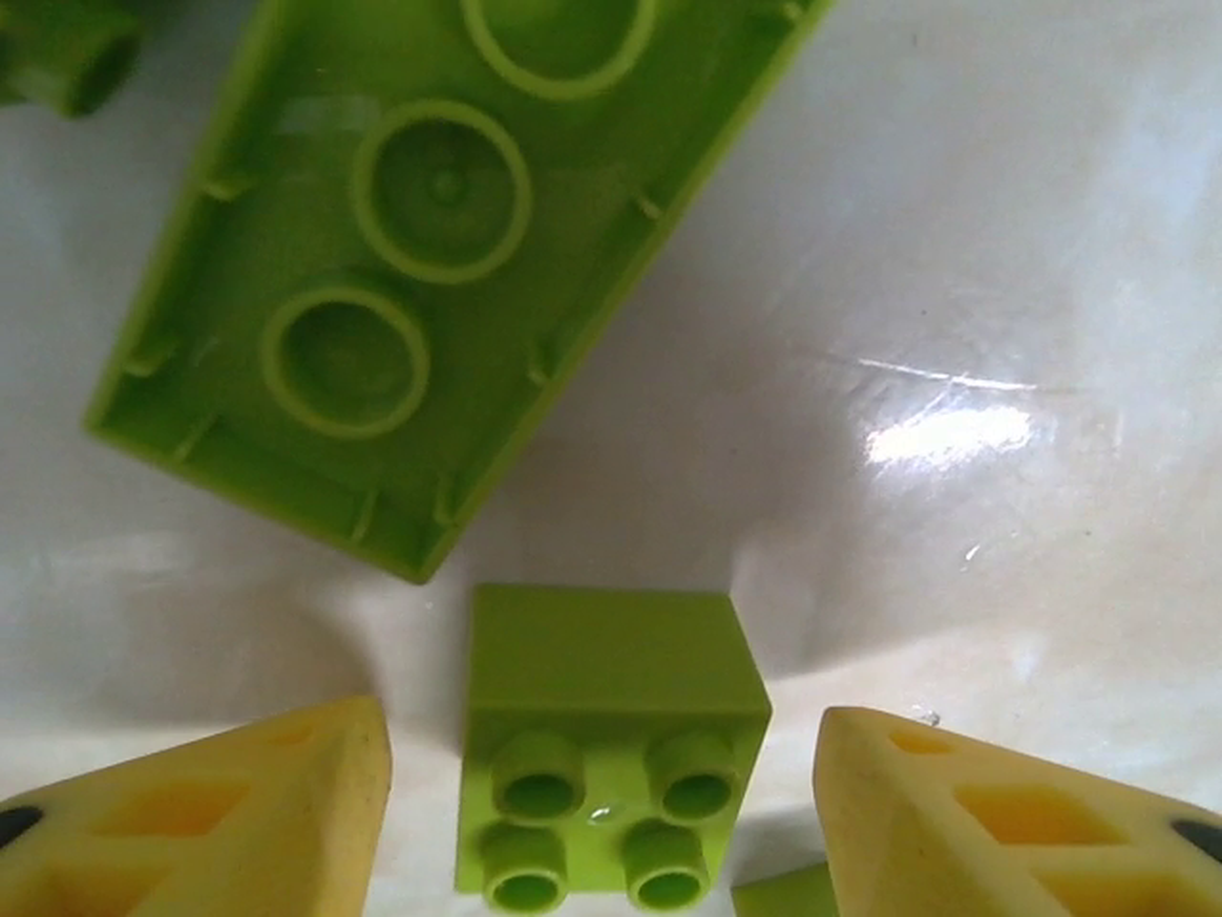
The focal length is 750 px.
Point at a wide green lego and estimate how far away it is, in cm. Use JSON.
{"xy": [434, 186], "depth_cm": 5.8}
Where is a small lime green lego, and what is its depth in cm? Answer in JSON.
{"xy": [69, 52], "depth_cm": 4.9}
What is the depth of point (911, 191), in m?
0.071
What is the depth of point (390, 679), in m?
0.095
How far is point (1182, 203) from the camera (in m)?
0.074
